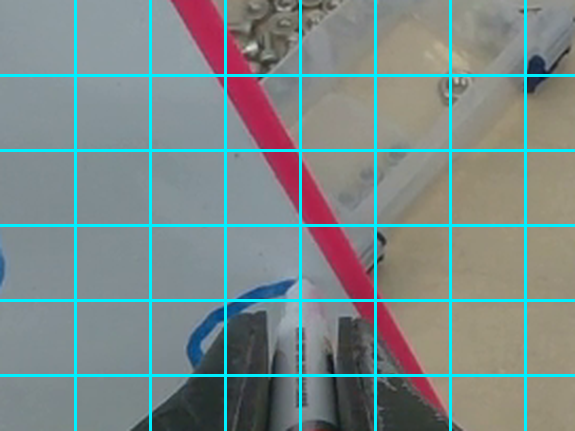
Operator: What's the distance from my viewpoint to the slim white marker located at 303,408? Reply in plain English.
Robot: Estimated at 11.1 cm.
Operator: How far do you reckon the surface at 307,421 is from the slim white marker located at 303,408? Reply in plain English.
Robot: Around 0.3 cm.
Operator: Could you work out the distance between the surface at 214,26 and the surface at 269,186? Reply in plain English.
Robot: 3.1 cm or so.
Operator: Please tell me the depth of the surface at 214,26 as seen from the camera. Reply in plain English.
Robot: Roughly 14.4 cm from the viewpoint.
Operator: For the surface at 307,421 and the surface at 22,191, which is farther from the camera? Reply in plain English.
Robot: It would be the surface at 22,191.
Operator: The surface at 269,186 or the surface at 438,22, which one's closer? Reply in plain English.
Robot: It's the surface at 269,186.
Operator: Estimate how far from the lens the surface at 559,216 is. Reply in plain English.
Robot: It's 34.0 cm away.
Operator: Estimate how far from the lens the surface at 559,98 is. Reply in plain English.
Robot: Its depth is about 36.4 cm.
